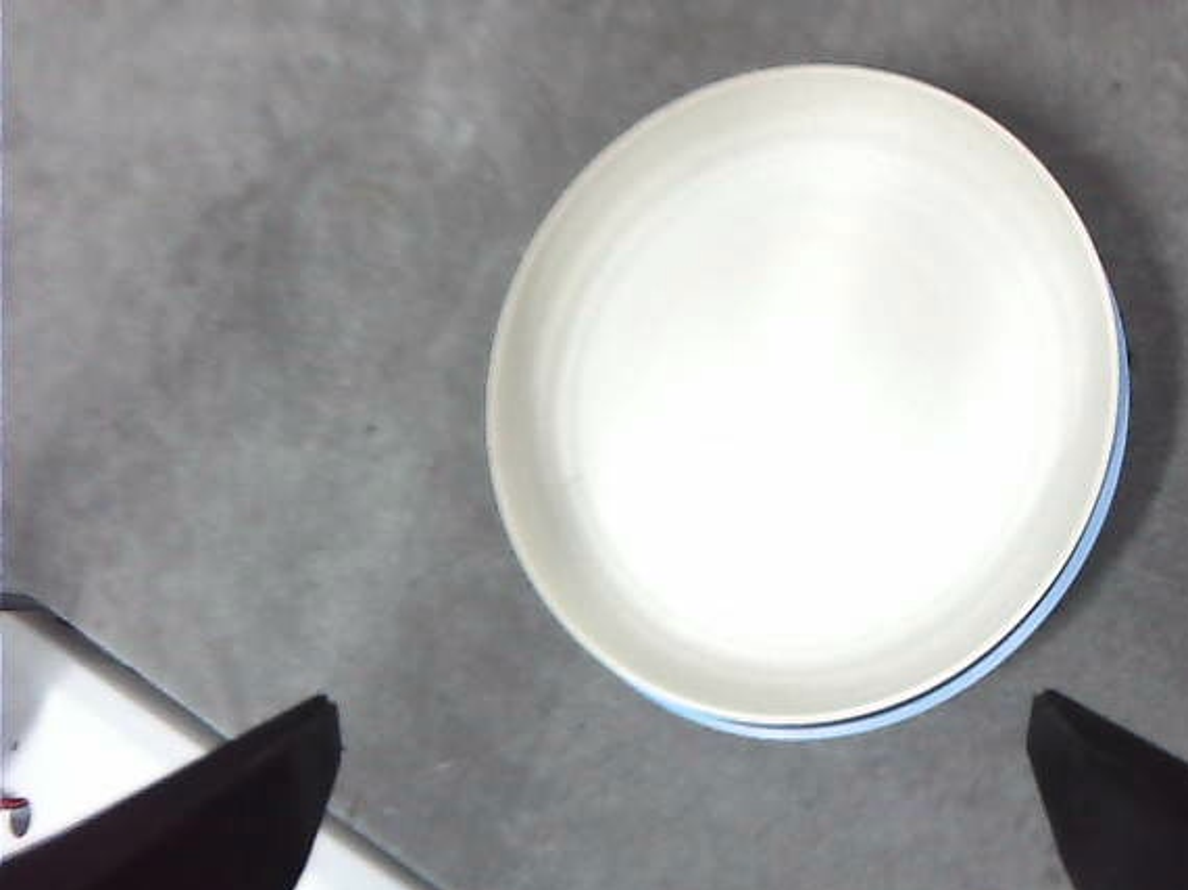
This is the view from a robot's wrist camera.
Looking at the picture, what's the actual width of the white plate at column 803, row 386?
Close to 8.1 inches.
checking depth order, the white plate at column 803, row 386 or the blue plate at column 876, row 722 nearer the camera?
The blue plate is nearer.
